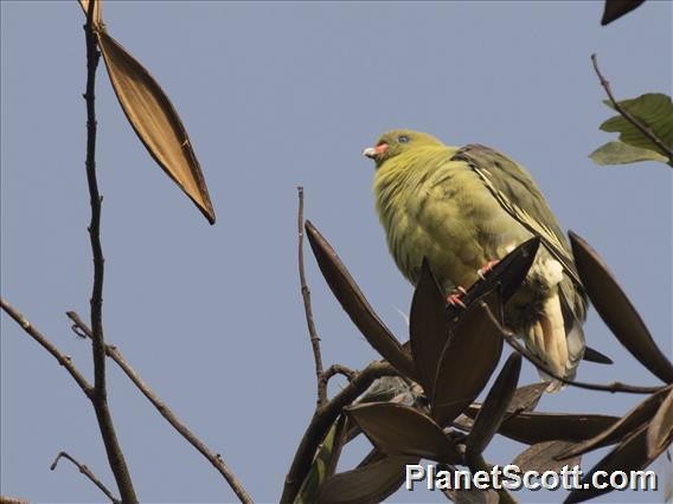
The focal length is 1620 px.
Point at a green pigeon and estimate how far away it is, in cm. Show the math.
Location: (481, 234)
Edge pixels: (384, 135), (583, 353)
Apparent span = sqrt((583 - 384)^2 + (353 - 135)^2) = 295 px
Physical span: about 25.0 cm
Distance from the camera = focal length * physical span / apparent span = 1620 * 25.0 / 295 = 137.3 cm
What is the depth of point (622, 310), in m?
0.75
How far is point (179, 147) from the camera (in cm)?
79.2
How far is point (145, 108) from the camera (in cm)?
79.5
